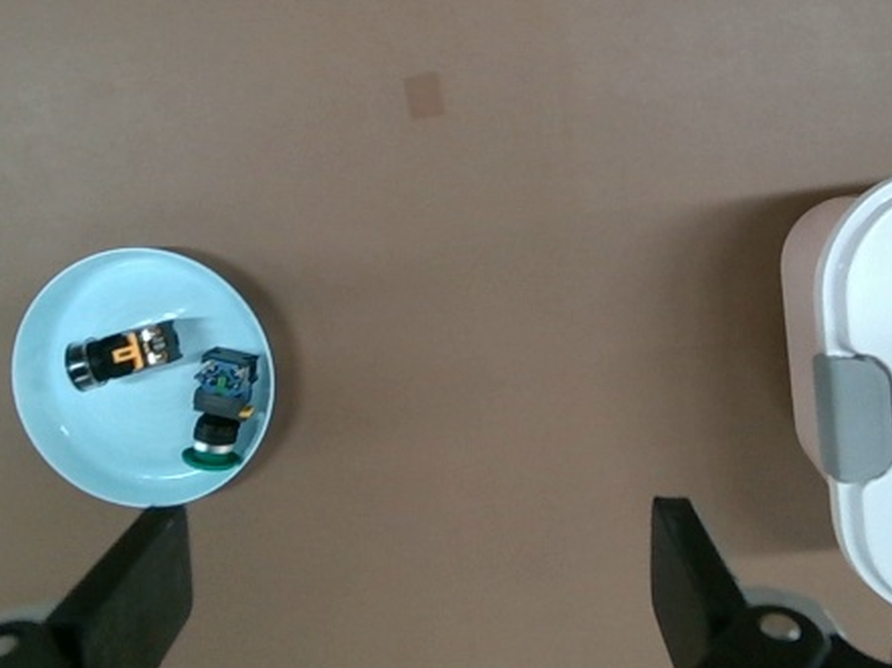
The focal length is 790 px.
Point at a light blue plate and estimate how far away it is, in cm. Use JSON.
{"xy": [116, 438], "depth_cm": 56.7}
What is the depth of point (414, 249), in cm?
54.6
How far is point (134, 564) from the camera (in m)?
0.126
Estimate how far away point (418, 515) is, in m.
0.563
